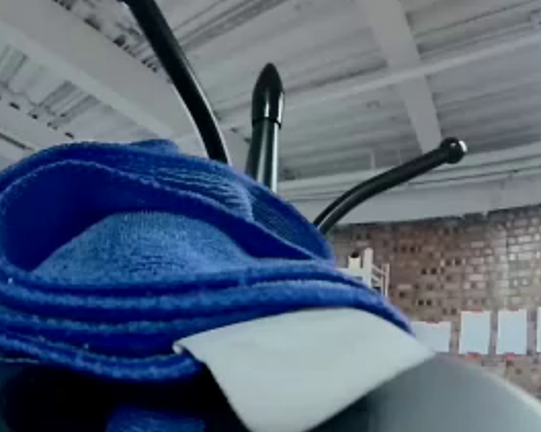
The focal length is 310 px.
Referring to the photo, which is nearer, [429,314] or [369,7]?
[369,7]

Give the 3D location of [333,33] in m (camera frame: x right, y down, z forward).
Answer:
(0.358, -0.882, 1.427)

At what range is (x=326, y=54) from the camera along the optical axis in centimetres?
157.3

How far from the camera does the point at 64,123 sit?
97.96 inches

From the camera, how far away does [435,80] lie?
167.4 centimetres

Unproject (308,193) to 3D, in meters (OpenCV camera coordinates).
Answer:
(0.308, -0.177, 2.589)

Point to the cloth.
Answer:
(111, 248)

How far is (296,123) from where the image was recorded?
225.6 cm

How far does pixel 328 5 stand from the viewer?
1.254 meters

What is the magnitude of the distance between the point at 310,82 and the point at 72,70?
1.400m

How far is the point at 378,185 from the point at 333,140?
2.309 meters

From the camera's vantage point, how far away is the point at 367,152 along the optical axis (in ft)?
8.375

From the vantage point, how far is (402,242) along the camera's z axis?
7.762 ft

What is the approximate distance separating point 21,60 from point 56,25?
0.822 meters

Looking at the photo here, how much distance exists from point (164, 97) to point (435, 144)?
5.662 ft

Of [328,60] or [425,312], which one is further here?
[425,312]

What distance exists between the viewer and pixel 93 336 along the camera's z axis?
0.063 meters

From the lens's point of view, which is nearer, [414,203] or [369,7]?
[369,7]
